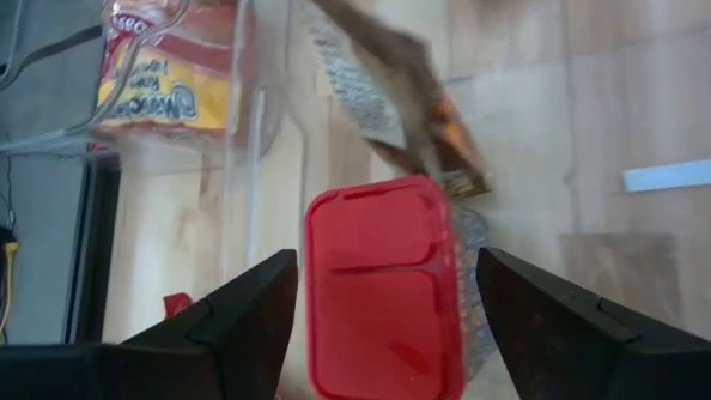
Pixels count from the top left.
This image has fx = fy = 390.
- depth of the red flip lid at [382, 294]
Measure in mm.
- 106 mm
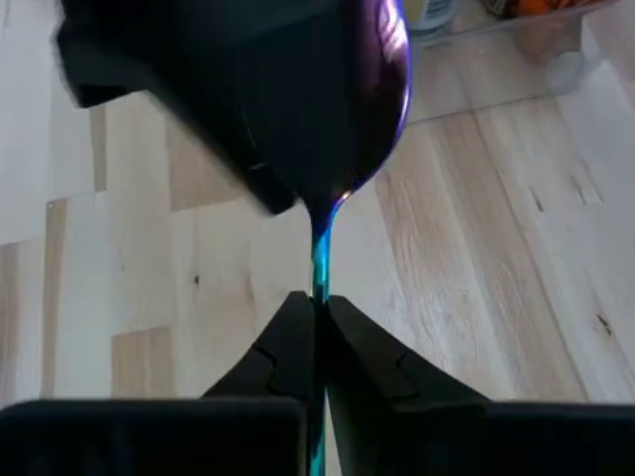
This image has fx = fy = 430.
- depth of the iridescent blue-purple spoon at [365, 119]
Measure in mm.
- 97 mm
